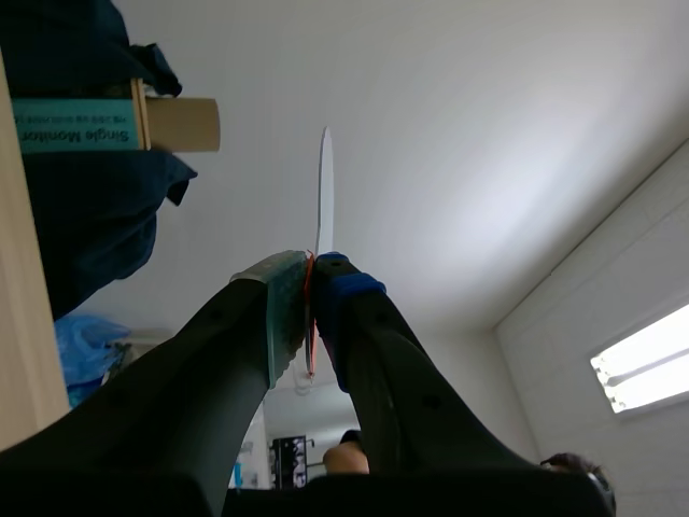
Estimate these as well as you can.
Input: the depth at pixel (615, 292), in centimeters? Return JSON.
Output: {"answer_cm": 178.9}
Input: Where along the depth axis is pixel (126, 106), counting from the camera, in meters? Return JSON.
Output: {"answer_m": 0.552}
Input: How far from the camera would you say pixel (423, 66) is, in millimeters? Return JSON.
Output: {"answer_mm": 1031}
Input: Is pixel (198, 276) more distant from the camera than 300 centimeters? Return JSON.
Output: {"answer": false}
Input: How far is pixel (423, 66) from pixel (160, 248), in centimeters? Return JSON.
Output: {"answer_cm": 105.9}
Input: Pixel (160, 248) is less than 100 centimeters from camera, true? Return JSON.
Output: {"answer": false}
